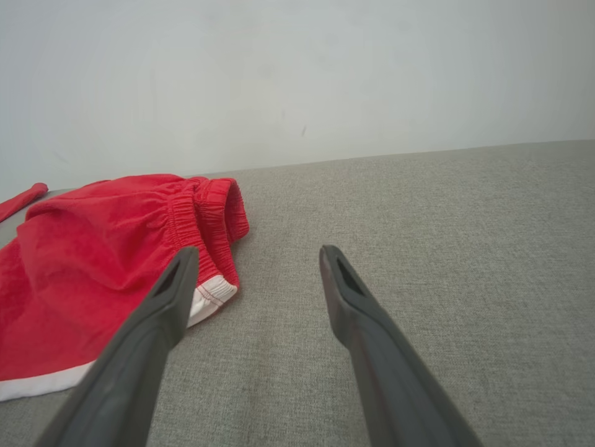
depth of the shorts at (77, 279):
19.4 cm
true distance the spot at (14, 234) to the shorts at (77, 279):
25.8 cm
depth at the spot at (286, 59):
48.0 cm
closer: the spot at (550, 171) or the spot at (113, 163):
the spot at (550, 171)
which farther the spot at (439, 20) vs the spot at (563, 426):
the spot at (439, 20)
the spot at (301, 31) vs the spot at (14, 234) depth delta:
11.2 cm
the spot at (550, 171) to the spot at (301, 31) straight line:
36.9 cm
distance between the spot at (286, 59) and the spot at (439, 20):
22.1 cm
